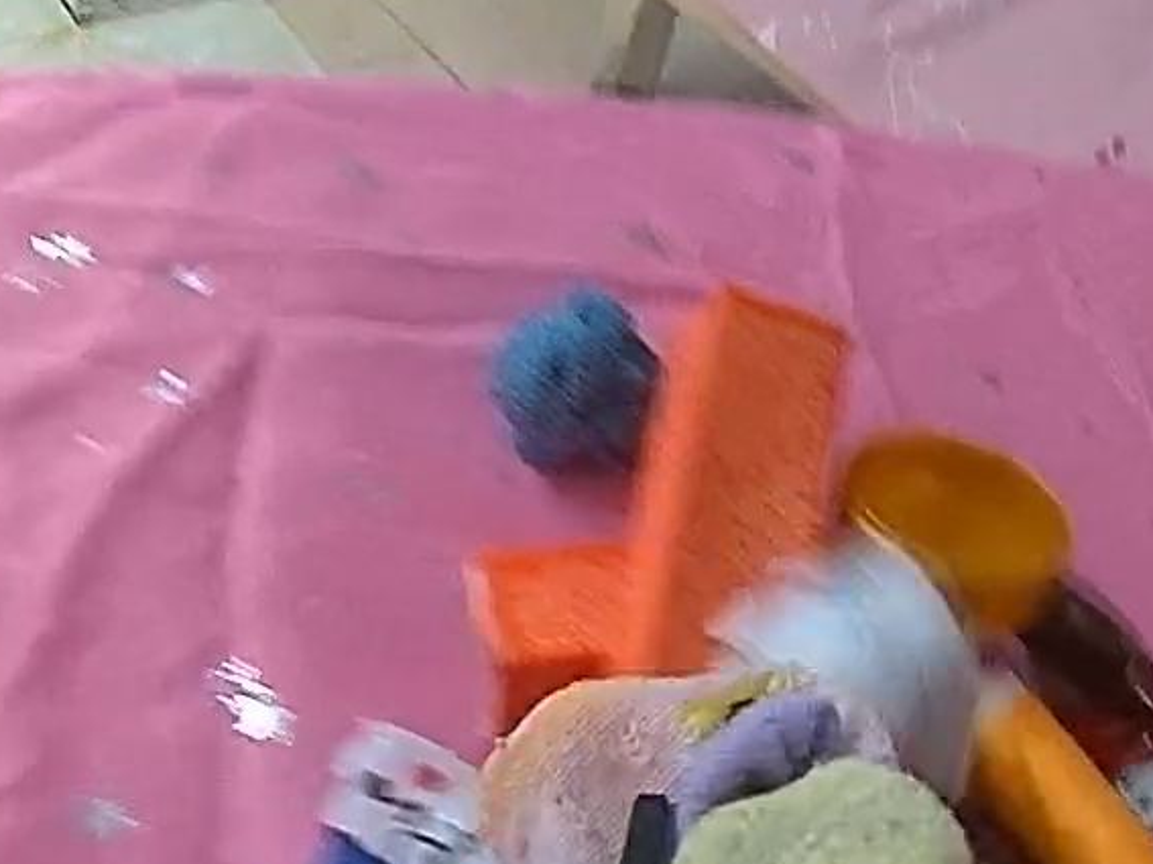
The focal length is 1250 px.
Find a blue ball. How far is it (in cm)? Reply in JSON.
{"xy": [576, 381], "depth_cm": 23.9}
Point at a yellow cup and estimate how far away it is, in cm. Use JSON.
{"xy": [958, 523], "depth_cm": 21.6}
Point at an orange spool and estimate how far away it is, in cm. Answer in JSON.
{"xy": [1090, 818], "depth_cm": 19.1}
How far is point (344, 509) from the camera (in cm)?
23.2
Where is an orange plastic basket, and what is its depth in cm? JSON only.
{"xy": [694, 503], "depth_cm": 18.3}
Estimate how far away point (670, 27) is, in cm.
176.9
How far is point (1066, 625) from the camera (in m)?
0.221
